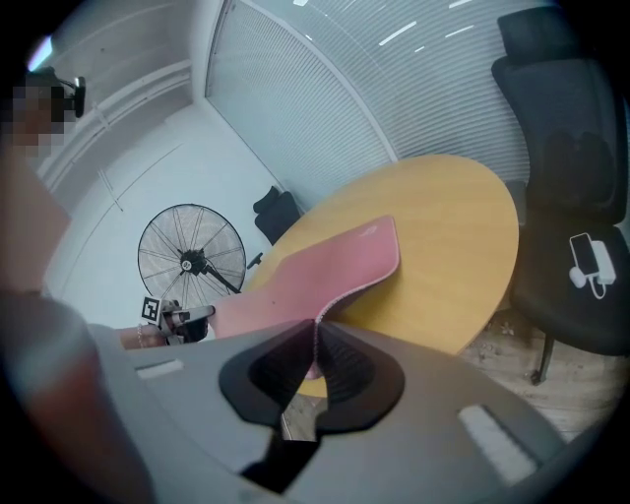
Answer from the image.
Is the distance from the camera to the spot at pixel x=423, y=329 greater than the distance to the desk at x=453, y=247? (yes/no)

No.

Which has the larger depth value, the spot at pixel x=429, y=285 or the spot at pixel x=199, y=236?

The spot at pixel x=199, y=236.

